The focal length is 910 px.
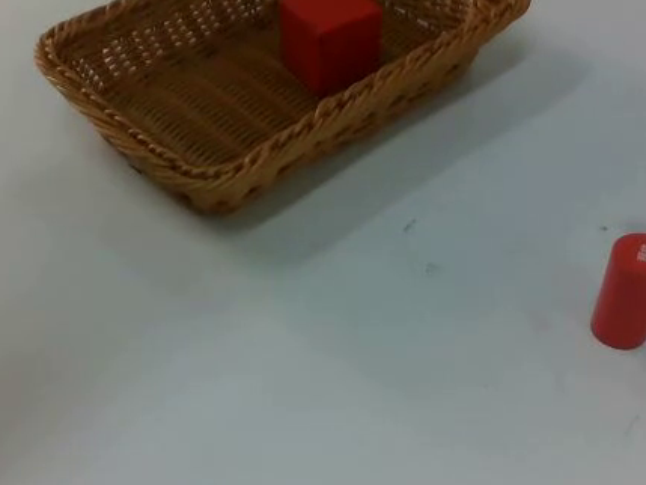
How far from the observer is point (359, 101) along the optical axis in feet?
1.81

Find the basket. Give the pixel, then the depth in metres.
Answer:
[234,184], 0.516 metres

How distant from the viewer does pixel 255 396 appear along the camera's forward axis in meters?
0.47

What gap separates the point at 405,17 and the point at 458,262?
0.24 meters

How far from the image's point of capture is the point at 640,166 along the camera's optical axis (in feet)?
1.95

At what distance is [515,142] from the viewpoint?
2.017 ft

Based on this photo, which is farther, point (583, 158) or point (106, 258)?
point (583, 158)

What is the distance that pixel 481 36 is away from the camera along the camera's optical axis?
1.984 feet

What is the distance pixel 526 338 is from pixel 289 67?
262 mm

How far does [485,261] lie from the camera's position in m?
0.54

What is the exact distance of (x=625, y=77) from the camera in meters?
0.66

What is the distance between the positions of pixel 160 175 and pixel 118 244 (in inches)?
2.48

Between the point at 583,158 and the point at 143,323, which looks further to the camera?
the point at 583,158

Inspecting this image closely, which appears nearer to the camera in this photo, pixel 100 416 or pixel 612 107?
pixel 100 416

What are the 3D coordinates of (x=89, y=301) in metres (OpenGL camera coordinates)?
(-0.134, -0.034, -0.518)

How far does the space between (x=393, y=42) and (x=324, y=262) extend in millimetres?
214

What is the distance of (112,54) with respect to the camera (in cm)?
62.1

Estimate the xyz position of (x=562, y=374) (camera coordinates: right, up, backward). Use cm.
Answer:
(12.3, -6.8, -48.0)
